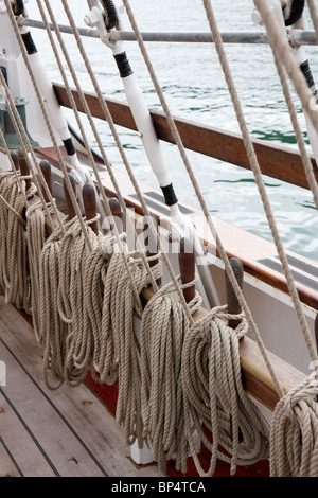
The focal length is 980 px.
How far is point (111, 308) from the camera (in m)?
3.31
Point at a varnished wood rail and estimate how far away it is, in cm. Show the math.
Location: (252, 363)
Opposite edges: (34, 196), (286, 391)
Apparent size = sqrt((286 - 34)^2 + (391 - 196)^2) = 319 px
Physical size: about 90.0 cm
Depth = focal length * physical size / apparent size = 980 * 90.0 / 319 = 276.5 cm
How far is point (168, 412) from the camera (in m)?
3.04
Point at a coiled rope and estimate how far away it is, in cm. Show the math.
Location: (127, 336)
Opposite edges: (115, 245), (129, 442)
Apparent size = sqrt((129 - 115)^2 + (442 - 245)^2) = 197 px
Physical size: about 66.4 cm
Depth = focal length * physical size / apparent size = 980 * 66.4 / 197 = 330.3 cm
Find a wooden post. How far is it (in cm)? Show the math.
Location: (231, 291)
Opposite edges: (232, 327), (235, 259)
Apparent size = sqrt((235 - 232)^2 + (327 - 259)^2) = 68 px
Physical size: about 20.4 cm
Depth = focal length * physical size / apparent size = 980 * 20.4 / 68 = 294.0 cm
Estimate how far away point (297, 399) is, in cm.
254.3
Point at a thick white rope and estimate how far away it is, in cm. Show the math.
Location: (164, 376)
Opposite edges: (164, 469), (166, 285)
Apparent size = sqrt((166 - 164)^2 + (469 - 285)^2) = 184 px
Physical size: about 57.6 cm
Depth = focal length * physical size / apparent size = 980 * 57.6 / 184 = 306.8 cm
